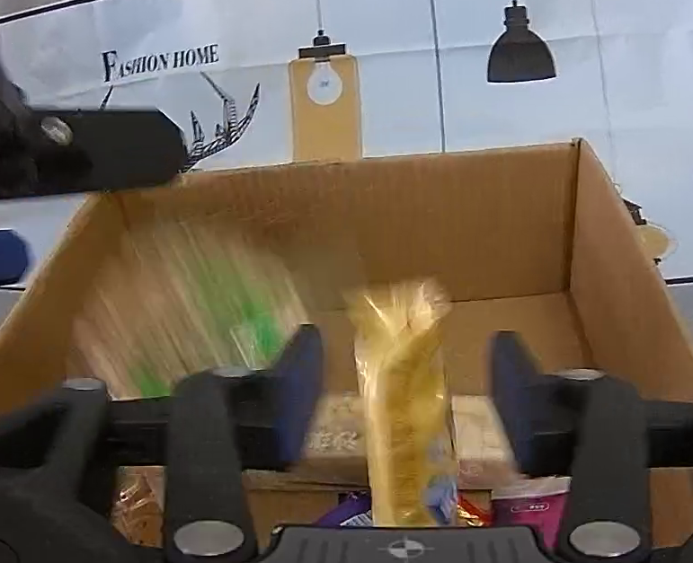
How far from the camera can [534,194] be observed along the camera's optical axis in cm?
35.6

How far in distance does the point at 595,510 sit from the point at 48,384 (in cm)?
30.4

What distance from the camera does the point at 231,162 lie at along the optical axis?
58.4cm

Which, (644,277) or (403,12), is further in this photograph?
(403,12)

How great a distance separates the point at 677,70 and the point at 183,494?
0.543 metres

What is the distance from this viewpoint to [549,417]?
0.090 metres

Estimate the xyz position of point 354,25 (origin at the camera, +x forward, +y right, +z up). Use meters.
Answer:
(0.541, 0.005, 0.216)

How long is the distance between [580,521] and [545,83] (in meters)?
0.512

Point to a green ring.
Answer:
[191,312]

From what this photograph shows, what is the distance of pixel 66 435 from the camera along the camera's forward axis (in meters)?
0.081

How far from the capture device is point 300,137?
57.0 centimetres

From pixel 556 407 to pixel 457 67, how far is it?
48.7 centimetres

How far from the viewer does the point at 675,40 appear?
0.483 m

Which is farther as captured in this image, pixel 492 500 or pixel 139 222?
pixel 139 222

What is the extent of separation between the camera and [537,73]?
51.7 centimetres

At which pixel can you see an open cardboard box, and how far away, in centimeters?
(631, 268), 26.9 centimeters

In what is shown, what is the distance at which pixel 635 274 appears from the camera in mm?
266

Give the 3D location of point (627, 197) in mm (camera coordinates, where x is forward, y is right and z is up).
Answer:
(490, 220, 63)

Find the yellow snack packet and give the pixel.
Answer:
(406, 420)

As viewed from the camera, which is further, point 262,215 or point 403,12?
point 403,12
